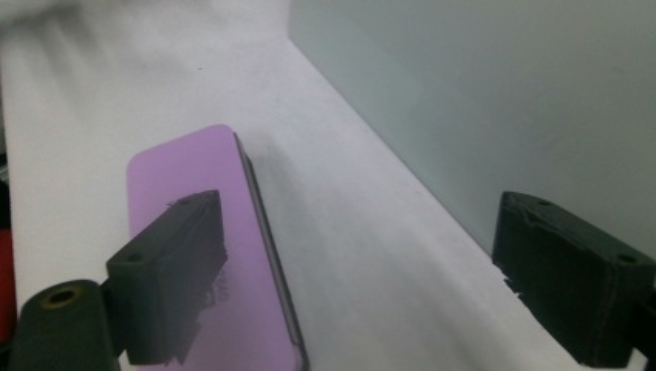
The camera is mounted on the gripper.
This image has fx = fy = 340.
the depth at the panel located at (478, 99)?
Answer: Approx. 11.9 cm.
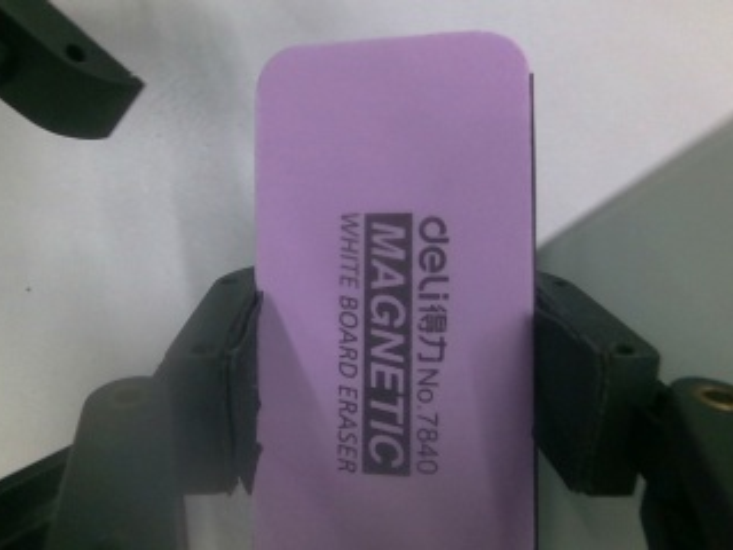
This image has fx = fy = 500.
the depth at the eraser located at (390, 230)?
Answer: Approx. 7.7 cm.
